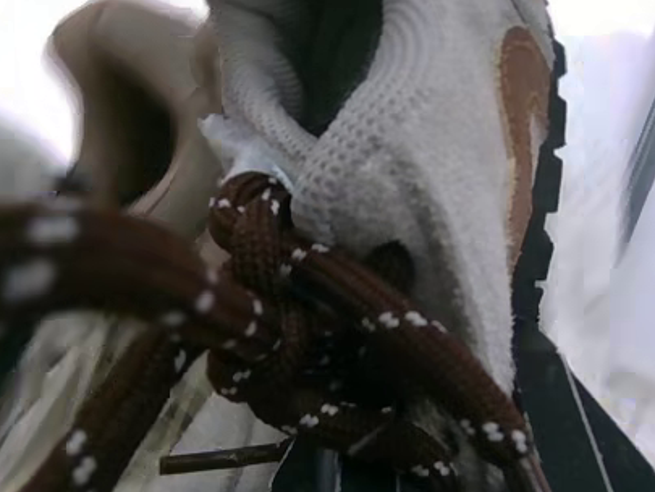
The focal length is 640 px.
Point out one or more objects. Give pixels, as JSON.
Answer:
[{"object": "laces", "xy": [330, 364]}]

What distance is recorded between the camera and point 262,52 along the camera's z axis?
0.285 ft

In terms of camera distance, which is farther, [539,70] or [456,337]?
[539,70]

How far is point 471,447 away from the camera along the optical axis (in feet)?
0.203

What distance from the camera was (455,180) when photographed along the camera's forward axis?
66mm

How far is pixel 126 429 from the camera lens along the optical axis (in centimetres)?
6.3

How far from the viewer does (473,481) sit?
0.210 ft

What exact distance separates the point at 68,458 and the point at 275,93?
0.050 metres

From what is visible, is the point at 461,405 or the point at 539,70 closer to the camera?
the point at 461,405

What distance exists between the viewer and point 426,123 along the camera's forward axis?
0.064m

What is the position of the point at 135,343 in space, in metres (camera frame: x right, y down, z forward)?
(-0.019, 0.010, 0.066)

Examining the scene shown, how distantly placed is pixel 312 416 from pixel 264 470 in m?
0.022

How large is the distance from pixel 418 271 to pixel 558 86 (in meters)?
0.068

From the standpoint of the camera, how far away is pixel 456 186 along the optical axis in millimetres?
66

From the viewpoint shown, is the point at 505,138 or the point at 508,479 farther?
the point at 505,138

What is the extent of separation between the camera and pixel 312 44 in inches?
3.63

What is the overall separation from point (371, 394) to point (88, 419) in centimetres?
2.8

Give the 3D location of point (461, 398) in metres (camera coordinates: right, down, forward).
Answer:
(0.013, 0.015, 0.060)
